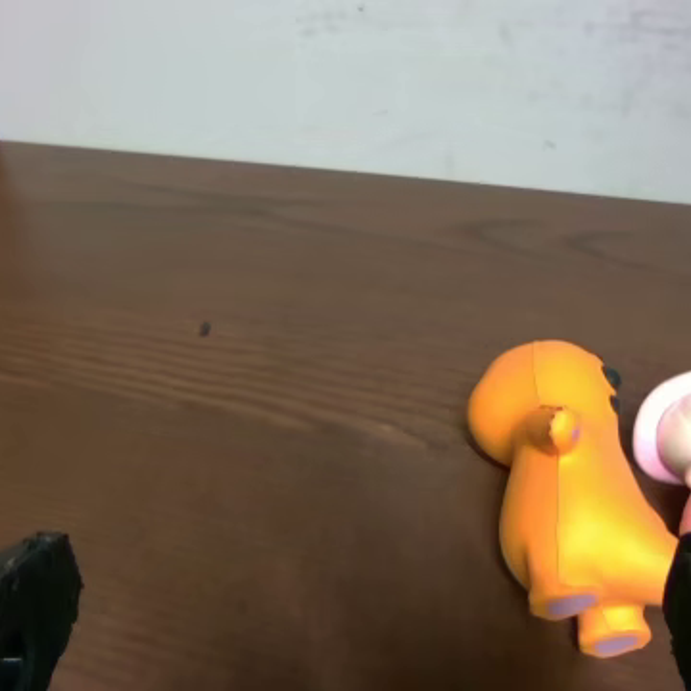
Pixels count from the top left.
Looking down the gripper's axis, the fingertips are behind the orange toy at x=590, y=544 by 9.8 centimeters.
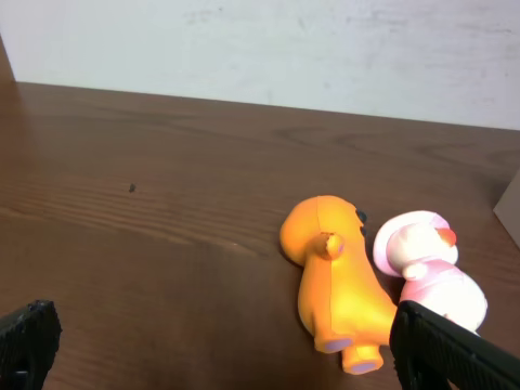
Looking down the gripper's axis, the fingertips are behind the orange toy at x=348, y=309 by 9.8 centimeters.
